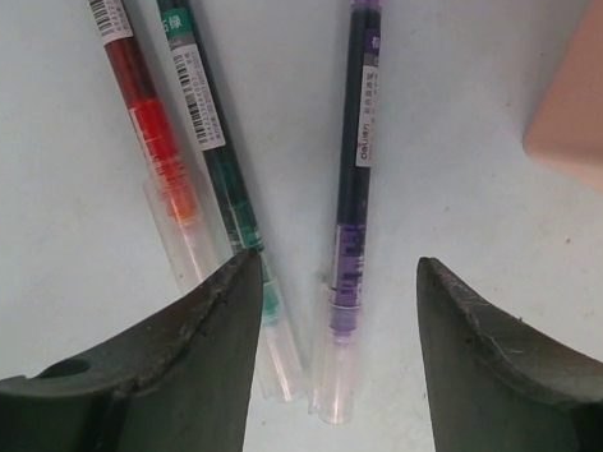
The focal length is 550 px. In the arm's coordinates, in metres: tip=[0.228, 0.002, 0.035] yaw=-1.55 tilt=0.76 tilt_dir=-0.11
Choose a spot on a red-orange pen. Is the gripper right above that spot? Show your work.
Red-orange pen: at (170, 194)
Spot straight below the gripper: (327, 254)
Offset right in the image: about -0.047 m
Offset up in the image: about 0.019 m
Image right, in the arm's axes = (cos(yaw), sin(yaw)) = (cos(-1.55), sin(-1.55)) = (0.021, -1.000)
Image up, in the arm's axes = (-sin(yaw), cos(yaw)) = (1.000, 0.021)
Move = offset right * image right + offset up * image up = -0.047 * (0.021, -1.000) + 0.019 * (1.000, 0.021) = (0.018, 0.047) m
New position = tip + move = (0.228, 0.002) + (0.018, 0.047) = (0.246, 0.049) m
Length of the move = sqrt(0.018^2 + 0.047^2) = 0.050 m
Lined up (within 0.02 m)? 0.050 >= 0.02, so no
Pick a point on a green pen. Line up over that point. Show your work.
Green pen: at (280, 373)
Spot straight below the gripper: (327, 254)
Offset right in the image: about -0.016 m
Offset up in the image: about -0.040 m
Image right, in the arm's axes = (cos(yaw), sin(yaw)) = (cos(-1.55), sin(-1.55)) = (0.021, -1.000)
Image up, in the arm's axes = (-sin(yaw), cos(yaw)) = (1.000, 0.021)
Move = offset right * image right + offset up * image up = -0.016 * (0.021, -1.000) + (-0.040) * (1.000, 0.021) = (-0.040, 0.015) m
New position = tip + move = (0.228, 0.002) + (-0.040, 0.015) = (0.188, 0.017) m
Length of the move = sqrt((-0.040)^2 + 0.015^2) = 0.043 m
Lined up to begin with (within 0.02 m)? 0.043 >= 0.02, so no
